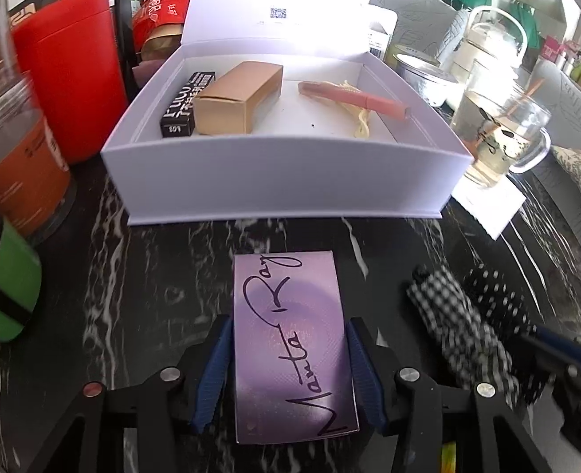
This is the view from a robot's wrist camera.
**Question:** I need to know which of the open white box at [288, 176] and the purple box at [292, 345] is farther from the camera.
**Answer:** open white box

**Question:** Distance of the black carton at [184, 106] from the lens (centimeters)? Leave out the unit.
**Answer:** 20.6

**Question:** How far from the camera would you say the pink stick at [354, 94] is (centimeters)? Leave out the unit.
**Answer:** 22.4

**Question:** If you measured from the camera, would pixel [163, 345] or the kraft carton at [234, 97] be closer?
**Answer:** pixel [163, 345]

